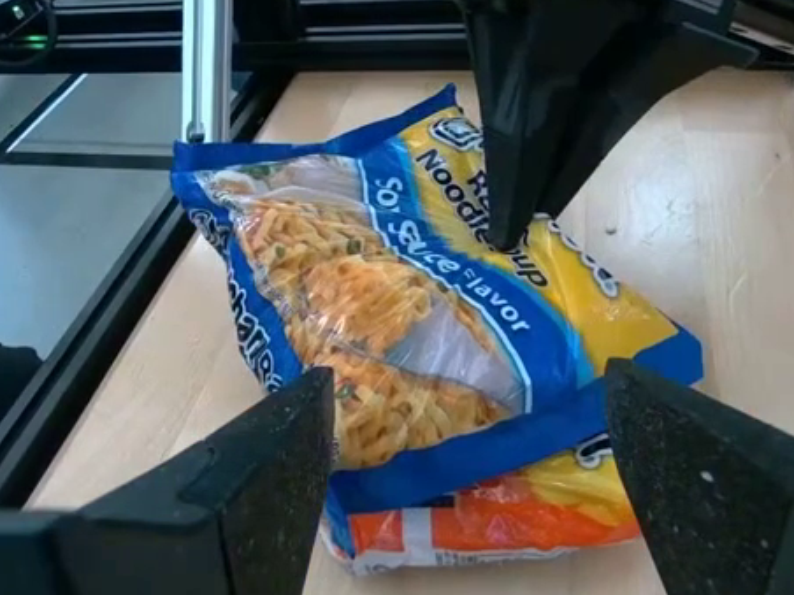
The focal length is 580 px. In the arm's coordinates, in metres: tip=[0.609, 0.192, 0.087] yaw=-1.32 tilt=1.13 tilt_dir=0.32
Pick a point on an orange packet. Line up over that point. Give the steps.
Orange packet: at (447, 529)
Where the gripper would land: (480, 504)
Error right in the picture ≈ -0.009 m
Error up in the picture ≈ -0.005 m
Picture right, in the arm's axes = (cos(yaw), sin(yaw)) = (cos(-1.32), sin(-1.32)) = (0.248, -0.969)
Picture up, in the arm's axes = (-sin(yaw), cos(yaw)) = (0.969, 0.248)
Move = error right · picture right + error up · picture up = -0.009 · (0.248, -0.969) + (-0.005) · (0.969, 0.248) = (-0.007, 0.007) m
Target = tip + move = (0.609, 0.192) + (-0.007, 0.007) = (0.602, 0.199) m
Distance to move = √((-0.007)² + 0.007²) = 0.010 m
Lined up already (within 0.02 m)? 0.010 < 0.02, so yes
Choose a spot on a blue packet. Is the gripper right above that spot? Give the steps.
Blue packet: at (375, 285)
Where the gripper would land: (480, 504)
Error right in the picture ≈ -0.021 m
Error up in the picture ≈ 0.042 m
Picture right, in the arm's axes = (cos(yaw), sin(yaw)) = (cos(-1.32), sin(-1.32)) = (0.248, -0.969)
Picture up, in the arm's axes = (-sin(yaw), cos(yaw)) = (0.969, 0.248)
Move = error right · picture right + error up · picture up = -0.021 · (0.248, -0.969) + 0.042 · (0.969, 0.248) = (0.035, 0.031) m
Target = tip + move = (0.609, 0.192) + (0.035, 0.031) = (0.644, 0.223) m
Distance to move = √(0.035² + 0.031²) = 0.047 m
Lined up (within 0.02 m)? 0.047 ≥ 0.02, so no
